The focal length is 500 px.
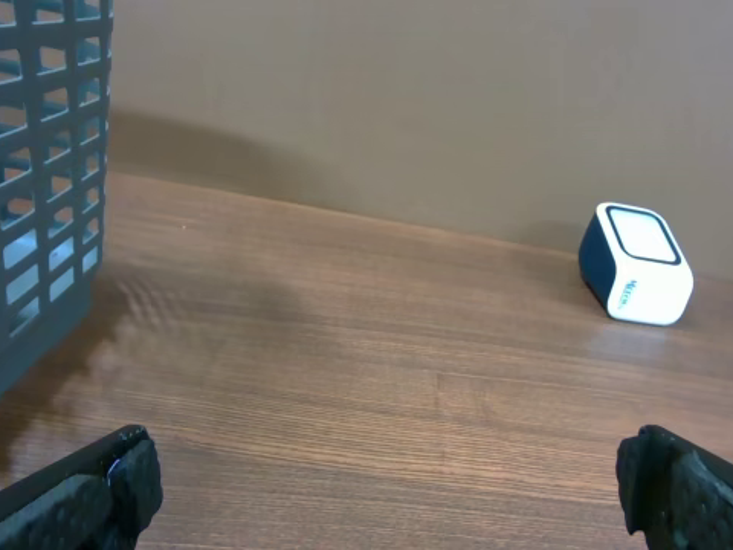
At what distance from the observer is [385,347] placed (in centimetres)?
40.8

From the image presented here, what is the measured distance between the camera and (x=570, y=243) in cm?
64.3

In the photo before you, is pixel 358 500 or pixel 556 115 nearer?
pixel 358 500

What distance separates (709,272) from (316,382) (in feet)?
1.947

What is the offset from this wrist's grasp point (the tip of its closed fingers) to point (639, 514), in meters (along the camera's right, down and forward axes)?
(0.047, 0.011, -0.005)

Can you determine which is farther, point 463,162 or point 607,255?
point 463,162

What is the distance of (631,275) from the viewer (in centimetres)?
48.6

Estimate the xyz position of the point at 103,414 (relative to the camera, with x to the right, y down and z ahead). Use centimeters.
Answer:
(-16.1, 8.5, 31.1)

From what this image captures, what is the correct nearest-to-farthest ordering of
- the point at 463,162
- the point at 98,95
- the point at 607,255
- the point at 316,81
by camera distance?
the point at 98,95 < the point at 607,255 < the point at 316,81 < the point at 463,162

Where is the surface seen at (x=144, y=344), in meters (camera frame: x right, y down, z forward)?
(-0.161, 0.051, 0.370)

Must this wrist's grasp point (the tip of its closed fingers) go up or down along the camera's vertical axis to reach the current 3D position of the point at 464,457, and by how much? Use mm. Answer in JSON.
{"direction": "down", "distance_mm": 86}

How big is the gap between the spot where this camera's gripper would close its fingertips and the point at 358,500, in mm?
211

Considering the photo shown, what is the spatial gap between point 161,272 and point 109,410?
0.165m

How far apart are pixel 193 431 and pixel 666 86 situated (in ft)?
1.934

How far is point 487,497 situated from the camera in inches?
11.69

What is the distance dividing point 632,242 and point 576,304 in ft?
0.294

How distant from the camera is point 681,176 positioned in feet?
1.934

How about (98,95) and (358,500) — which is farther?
(98,95)

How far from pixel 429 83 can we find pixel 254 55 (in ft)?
0.641

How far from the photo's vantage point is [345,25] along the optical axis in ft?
1.733

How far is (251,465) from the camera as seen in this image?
29.4 centimetres

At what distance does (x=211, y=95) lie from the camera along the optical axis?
0.574m

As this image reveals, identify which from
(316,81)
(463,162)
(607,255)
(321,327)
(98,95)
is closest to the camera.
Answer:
(98,95)

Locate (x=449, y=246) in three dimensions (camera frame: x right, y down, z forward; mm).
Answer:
(101, -34, 593)

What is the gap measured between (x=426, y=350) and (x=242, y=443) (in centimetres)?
17.1

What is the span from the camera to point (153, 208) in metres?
0.556

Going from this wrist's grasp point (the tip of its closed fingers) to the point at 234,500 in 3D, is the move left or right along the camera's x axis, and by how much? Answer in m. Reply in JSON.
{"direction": "left", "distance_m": 0.077}
